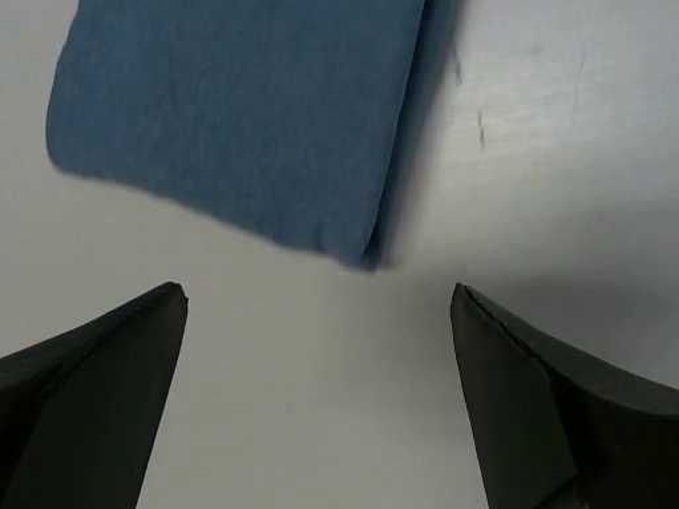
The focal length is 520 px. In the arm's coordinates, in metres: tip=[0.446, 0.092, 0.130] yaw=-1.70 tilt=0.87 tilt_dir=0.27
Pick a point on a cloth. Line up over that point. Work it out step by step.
Cloth: pixel (249, 67)
Going straight down, the gripper lands at: (421, 253)
Error right in the image ~ -0.080 m
Error up in the image ~ 0.087 m
Image right, in the arm's axes = (cos(yaw), sin(yaw)) = (cos(-1.70), sin(-1.70)) = (-0.129, -0.992)
Image up, in the arm's axes = (-sin(yaw), cos(yaw)) = (0.992, -0.129)
Move = error right * image right + error up * image up = -0.080 * (-0.129, -0.992) + 0.087 * (0.992, -0.129) = (0.097, 0.068) m
Goal = tip + move = (0.446, 0.092) + (0.097, 0.068) = (0.543, 0.160) m
Length of the move = sqrt(0.097**2 + 0.068**2) = 0.118 m
Lined up before moving (within 0.02 m)? 0.118 >= 0.02, so no
